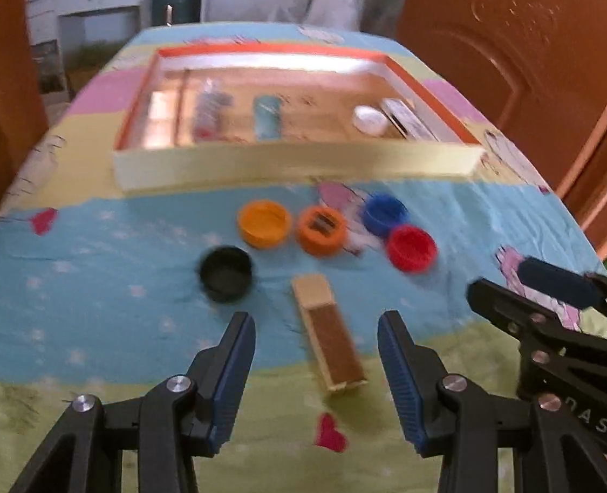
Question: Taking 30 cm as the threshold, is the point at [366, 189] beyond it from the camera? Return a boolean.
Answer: False

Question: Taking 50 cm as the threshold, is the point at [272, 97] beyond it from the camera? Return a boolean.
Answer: False

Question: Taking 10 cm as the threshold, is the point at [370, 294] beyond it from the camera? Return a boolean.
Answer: True

